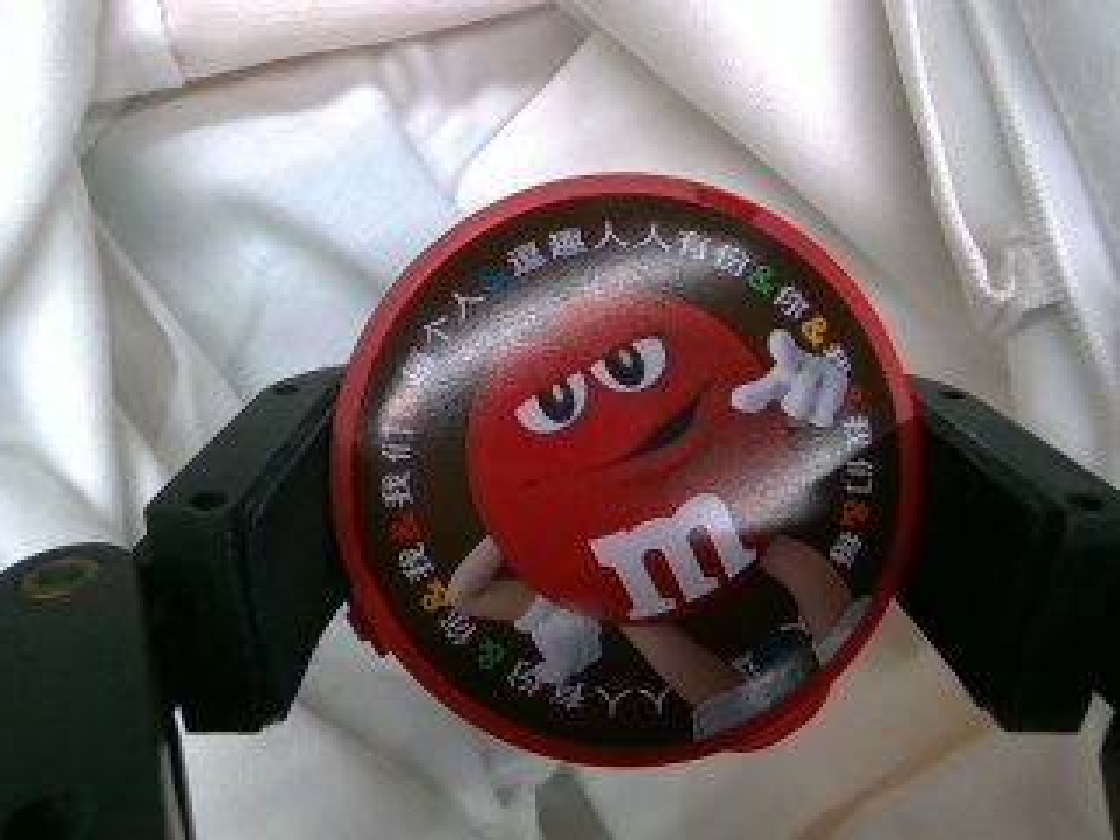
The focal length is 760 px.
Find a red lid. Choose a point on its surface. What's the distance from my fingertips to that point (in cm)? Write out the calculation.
Where the fingertips would meet: pixel (628, 433), depth ≈ 11.2 cm
Red lid: pixel (624, 425), depth ≈ 8.4 cm
Ahead = object depth − fingertip depth = 8.4 − 11.2 = -2.8 cm
Right of the fingertips ≈ -0.3 cm
Down from the fingertips ≈ -0.1 cm
Straight-line distance = √(ahead² + right² + down²) = √((-2.8)² + (-0.3)² + (-0.1)²) = 2.8 cm
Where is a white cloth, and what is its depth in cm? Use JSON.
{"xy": [141, 183], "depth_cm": 18.0}
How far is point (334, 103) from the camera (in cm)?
18.3
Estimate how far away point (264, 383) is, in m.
0.185
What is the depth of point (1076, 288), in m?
0.119
